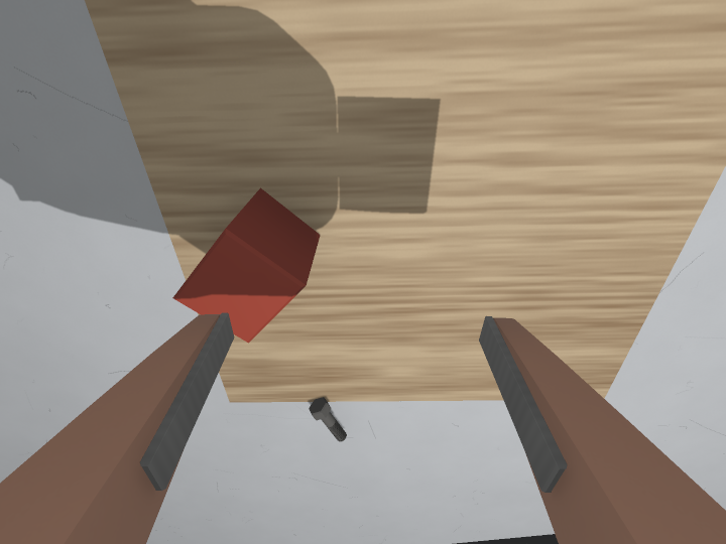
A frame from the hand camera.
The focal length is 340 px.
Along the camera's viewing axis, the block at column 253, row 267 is 12 centimeters out.
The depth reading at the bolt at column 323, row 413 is 22 centimeters.
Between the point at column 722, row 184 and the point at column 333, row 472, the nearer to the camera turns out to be the point at column 722, row 184.
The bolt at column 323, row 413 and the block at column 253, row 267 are 14 centimeters apart.
